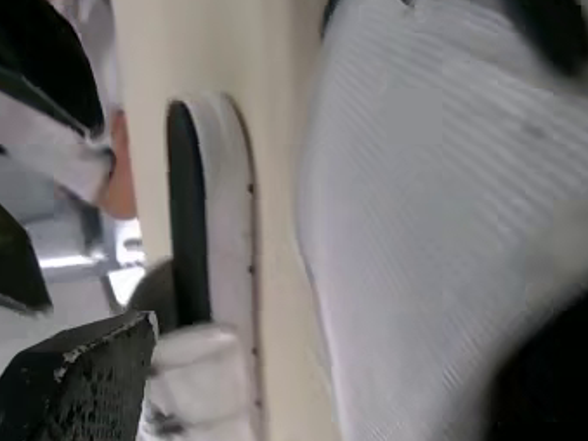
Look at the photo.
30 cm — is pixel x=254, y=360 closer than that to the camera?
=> no
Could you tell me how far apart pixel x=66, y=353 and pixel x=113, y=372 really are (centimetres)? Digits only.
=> 1.1
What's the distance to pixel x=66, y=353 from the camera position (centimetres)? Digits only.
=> 7.4
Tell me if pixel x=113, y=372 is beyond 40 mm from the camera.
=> yes
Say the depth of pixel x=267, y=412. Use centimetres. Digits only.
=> 36.7
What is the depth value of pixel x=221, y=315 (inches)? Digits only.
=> 13.9
